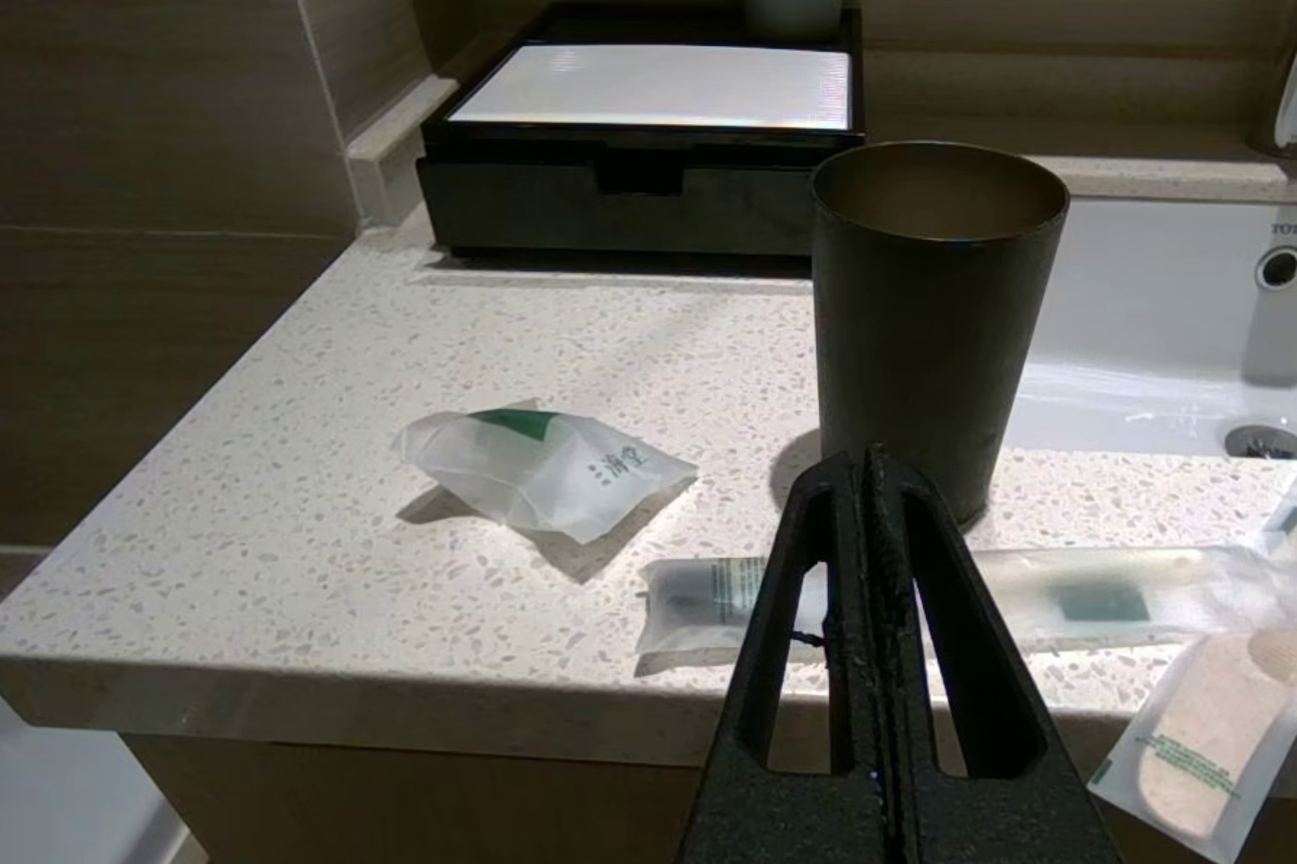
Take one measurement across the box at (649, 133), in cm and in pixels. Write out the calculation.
Real size: about 21.4 cm
Edges: (422, 133), (864, 133)
Size in the image = 864 - 422 = 442 px
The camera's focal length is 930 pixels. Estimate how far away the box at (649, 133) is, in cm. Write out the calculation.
Distance from the camera = focal length * real size / size in the image = 930 * 21.4 / 442 = 45.0 cm
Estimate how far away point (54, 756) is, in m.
0.531
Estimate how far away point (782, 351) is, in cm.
41.6
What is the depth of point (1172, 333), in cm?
60.4
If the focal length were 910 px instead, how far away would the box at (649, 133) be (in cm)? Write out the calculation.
Distance from the camera = focal length * real size / size in the image = 910 * 21.4 / 442 = 44.1 cm
